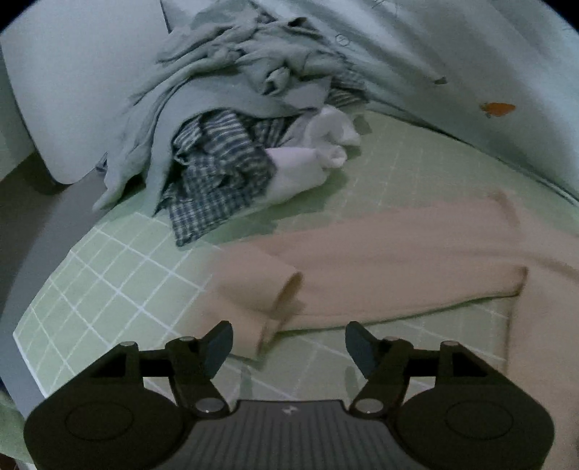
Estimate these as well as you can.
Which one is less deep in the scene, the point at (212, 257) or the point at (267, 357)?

The point at (267, 357)

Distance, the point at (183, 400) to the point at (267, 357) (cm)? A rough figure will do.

14 centimeters

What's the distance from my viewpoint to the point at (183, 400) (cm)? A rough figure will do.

6 centimeters

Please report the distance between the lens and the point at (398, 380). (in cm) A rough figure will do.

7 centimeters

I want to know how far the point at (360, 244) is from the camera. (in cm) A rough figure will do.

27 centimeters

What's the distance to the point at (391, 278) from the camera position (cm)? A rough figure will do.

24 centimeters

